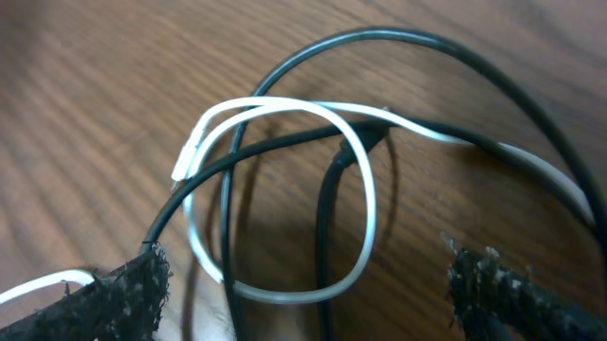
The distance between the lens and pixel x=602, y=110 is 13.1cm.
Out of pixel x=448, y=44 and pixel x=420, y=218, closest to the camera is pixel x=420, y=218.
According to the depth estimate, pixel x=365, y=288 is 12.0cm from the camera.
